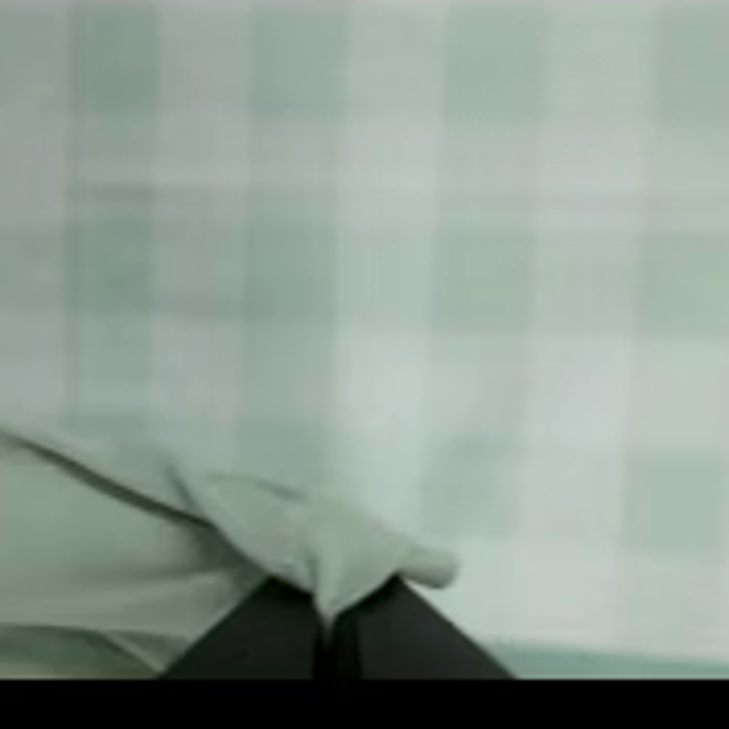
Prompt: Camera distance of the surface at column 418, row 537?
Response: About 398 millimetres

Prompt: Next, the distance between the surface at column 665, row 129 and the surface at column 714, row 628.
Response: About 201 millimetres

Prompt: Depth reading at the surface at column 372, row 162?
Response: About 397 millimetres

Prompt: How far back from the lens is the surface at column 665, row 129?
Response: About 386 millimetres

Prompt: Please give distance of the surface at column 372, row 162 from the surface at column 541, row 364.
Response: About 109 millimetres

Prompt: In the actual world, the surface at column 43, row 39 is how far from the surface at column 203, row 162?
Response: About 91 millimetres

